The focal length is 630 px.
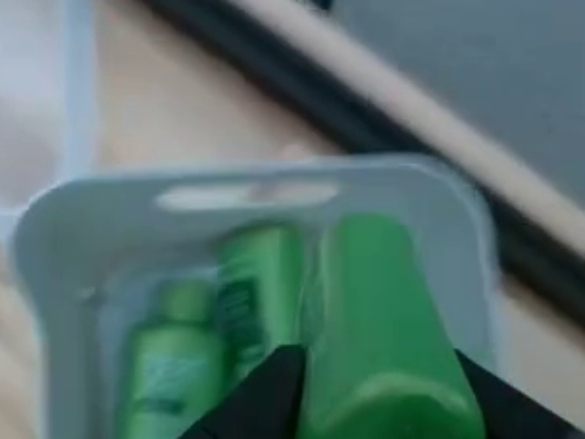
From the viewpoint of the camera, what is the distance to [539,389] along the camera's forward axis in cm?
25.7

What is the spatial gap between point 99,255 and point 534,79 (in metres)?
1.179

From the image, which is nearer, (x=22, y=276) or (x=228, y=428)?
(x=228, y=428)

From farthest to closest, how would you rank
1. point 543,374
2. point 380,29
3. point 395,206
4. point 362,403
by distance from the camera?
point 380,29, point 543,374, point 395,206, point 362,403

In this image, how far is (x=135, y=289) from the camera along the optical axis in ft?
0.832

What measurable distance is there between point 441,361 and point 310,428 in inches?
0.78

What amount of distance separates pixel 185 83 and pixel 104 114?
3.7cm

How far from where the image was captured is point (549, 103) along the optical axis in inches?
48.25

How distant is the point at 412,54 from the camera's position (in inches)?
48.27

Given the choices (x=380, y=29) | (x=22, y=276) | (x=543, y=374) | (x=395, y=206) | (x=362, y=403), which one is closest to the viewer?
(x=362, y=403)

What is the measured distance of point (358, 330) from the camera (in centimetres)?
8.9

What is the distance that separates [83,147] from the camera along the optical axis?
0.270m

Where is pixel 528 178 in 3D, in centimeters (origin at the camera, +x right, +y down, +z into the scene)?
(10.4, -1.8, 27.6)

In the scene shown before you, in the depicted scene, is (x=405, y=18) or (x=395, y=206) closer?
(x=395, y=206)

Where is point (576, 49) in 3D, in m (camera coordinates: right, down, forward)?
(0.568, -0.339, 1.261)

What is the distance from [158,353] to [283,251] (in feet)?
0.190

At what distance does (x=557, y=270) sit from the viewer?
0.256 meters

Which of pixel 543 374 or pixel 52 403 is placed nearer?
pixel 52 403

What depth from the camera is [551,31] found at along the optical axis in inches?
49.82

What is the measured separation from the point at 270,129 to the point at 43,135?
0.316 ft

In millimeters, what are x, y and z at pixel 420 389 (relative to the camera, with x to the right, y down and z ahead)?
(15, 20, 72)

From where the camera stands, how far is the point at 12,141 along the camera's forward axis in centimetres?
26.9

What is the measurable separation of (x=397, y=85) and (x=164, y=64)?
103 millimetres
